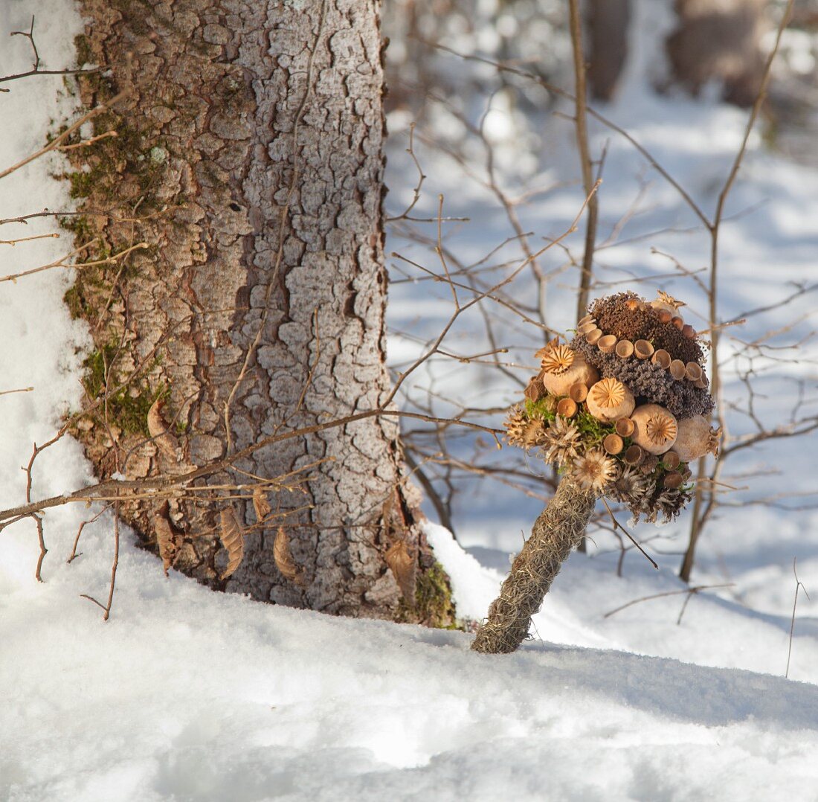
[INFO] the poppy seed capsule @ (564, 369) range from camera: 76.4cm.
[INFO] distance from camera to the beige flower head @ (561, 442): 76.4cm.
[INFO] the poppy seed capsule @ (564, 369) / the beige flower head @ (561, 442) distance: 4.9cm.
[INFO] the point at (344, 506) distance from lens: 96.3cm.
[INFO] the dried brown leaf @ (230, 539) distance from viewpoint: 87.9cm.
[INFO] the point at (295, 242) distance to camera: 92.0cm.
[INFO] distance camera to the wrapped stick handle @ (535, 569): 81.1cm.
[INFO] the point at (216, 273) camera range: 90.0cm.
